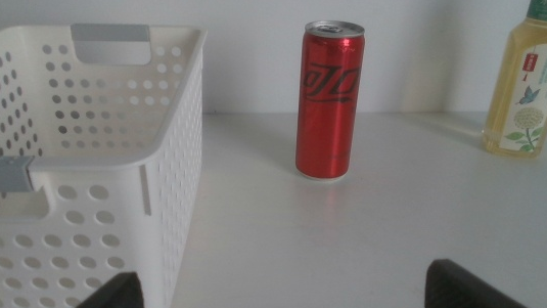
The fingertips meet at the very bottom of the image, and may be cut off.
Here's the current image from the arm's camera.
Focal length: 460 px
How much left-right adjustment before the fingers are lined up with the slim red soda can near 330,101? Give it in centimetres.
4.8 centimetres to the right, more or less.

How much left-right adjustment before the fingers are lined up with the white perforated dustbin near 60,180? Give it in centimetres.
10.3 centimetres to the left, more or less.

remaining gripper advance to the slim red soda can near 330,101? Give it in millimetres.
313 millimetres from the fingertips.

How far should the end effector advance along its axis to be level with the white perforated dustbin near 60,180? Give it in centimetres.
Roughly 10.3 centimetres ahead of the tips.

